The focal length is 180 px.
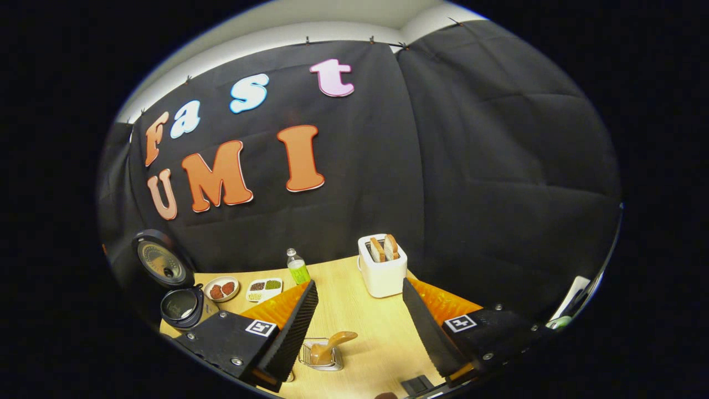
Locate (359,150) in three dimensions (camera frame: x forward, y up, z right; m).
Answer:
(0.721, 0.255, 0.016)

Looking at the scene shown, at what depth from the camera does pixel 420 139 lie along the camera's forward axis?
790 millimetres

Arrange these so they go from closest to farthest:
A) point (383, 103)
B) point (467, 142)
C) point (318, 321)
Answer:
1. point (318, 321)
2. point (467, 142)
3. point (383, 103)

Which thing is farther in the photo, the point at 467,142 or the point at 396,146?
the point at 396,146

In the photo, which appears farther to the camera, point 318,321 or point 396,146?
point 396,146

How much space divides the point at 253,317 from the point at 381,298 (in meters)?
0.507

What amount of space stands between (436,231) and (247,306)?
92.2cm

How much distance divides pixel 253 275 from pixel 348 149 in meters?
0.794

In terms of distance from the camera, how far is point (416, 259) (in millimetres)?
943

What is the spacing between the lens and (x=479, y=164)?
546 millimetres

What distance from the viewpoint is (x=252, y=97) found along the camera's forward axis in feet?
1.780

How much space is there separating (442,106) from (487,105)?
230 millimetres

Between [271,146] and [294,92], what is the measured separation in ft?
0.951

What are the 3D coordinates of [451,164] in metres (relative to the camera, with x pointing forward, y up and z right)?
(0.670, 0.189, 0.410)

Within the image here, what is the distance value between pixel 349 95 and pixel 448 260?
1001 mm

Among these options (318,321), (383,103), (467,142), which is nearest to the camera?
(318,321)

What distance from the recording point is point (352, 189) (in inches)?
29.96

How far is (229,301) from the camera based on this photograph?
1.543 ft

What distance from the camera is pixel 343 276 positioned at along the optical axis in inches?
25.18

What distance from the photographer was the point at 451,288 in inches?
29.03

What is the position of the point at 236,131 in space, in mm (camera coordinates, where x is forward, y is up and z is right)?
(572, 350, -514)

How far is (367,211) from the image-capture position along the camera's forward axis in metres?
0.800
